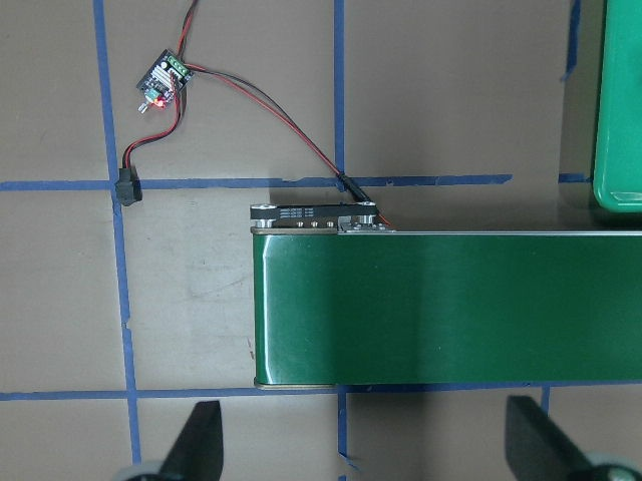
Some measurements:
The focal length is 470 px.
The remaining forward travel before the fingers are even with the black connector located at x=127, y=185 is 32.5 cm.
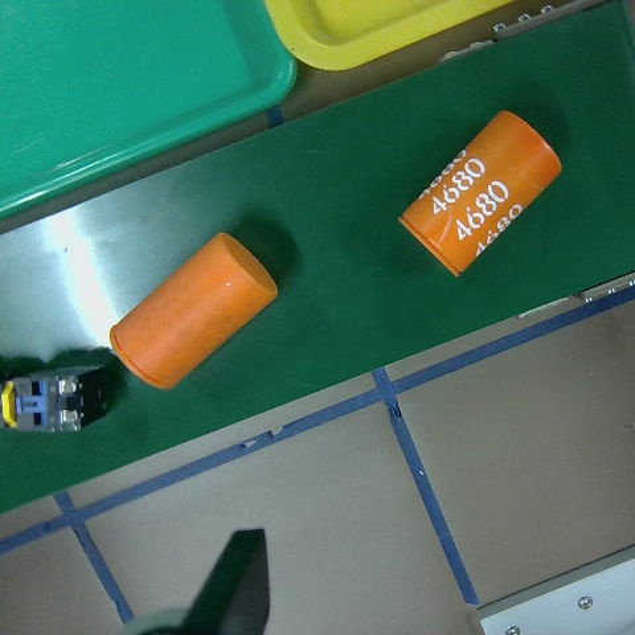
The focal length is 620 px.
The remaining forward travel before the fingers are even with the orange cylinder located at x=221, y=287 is 17.2 cm.
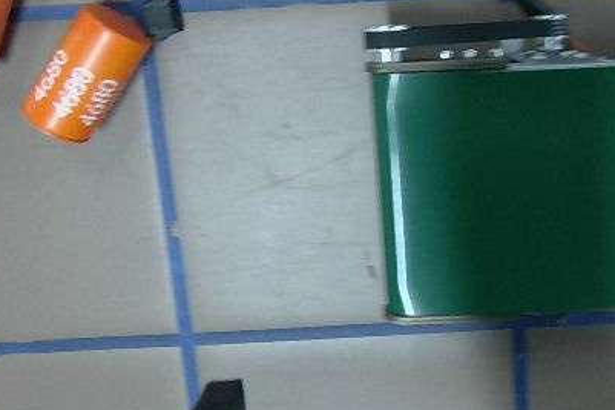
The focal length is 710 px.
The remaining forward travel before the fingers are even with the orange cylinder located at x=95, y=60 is 27.2 cm.
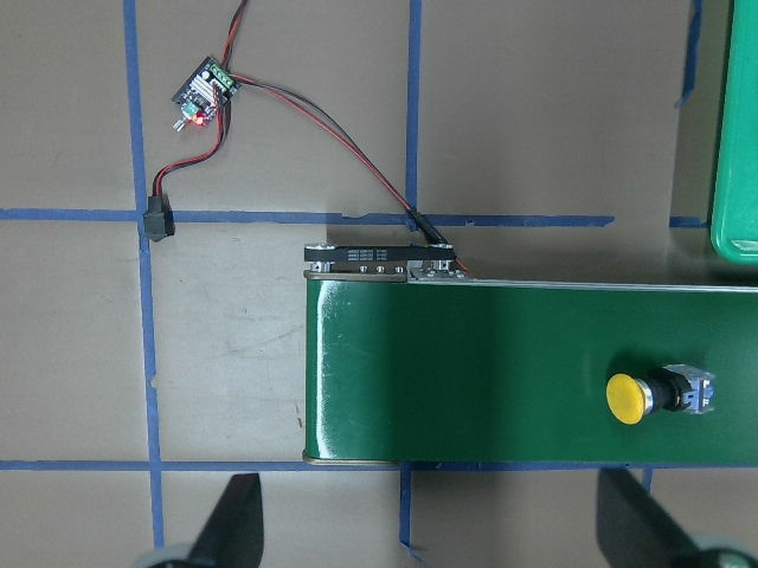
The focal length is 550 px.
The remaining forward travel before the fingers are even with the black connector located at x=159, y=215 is 32.1 cm.
